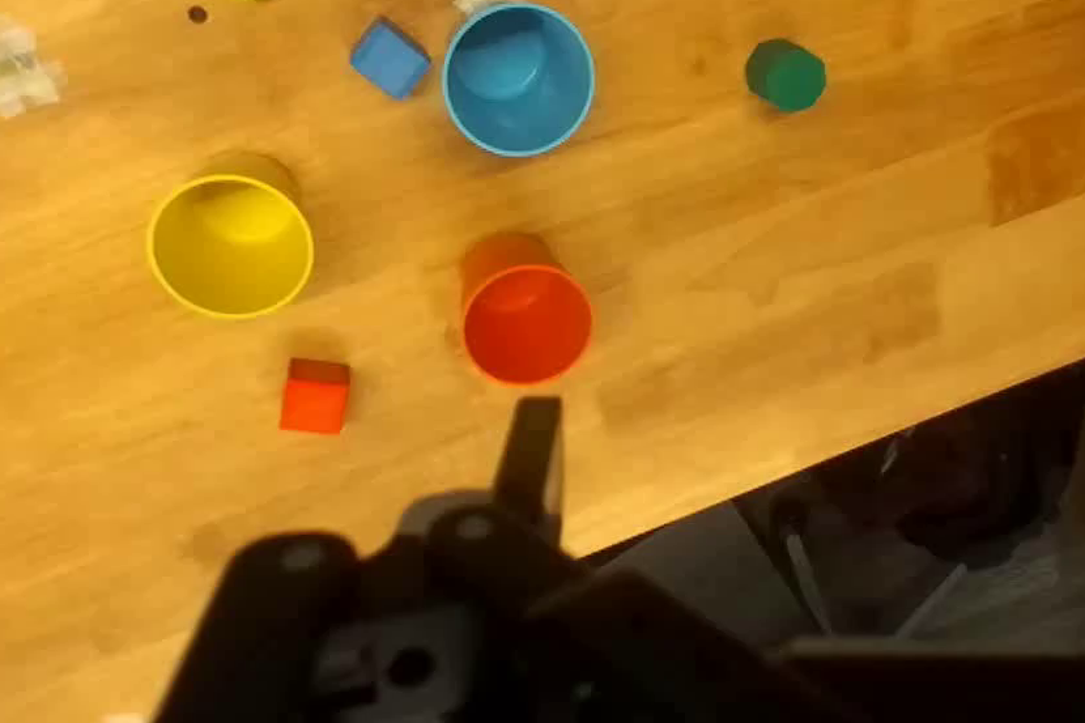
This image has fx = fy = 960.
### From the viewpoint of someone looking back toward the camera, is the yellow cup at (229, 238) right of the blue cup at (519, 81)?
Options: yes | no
yes

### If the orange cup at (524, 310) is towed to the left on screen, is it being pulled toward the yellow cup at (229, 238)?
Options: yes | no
yes

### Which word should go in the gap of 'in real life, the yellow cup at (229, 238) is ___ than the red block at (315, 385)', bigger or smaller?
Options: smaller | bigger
bigger

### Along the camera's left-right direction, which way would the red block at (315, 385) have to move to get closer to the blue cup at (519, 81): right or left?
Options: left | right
right

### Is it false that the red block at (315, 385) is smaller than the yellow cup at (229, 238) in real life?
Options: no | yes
no

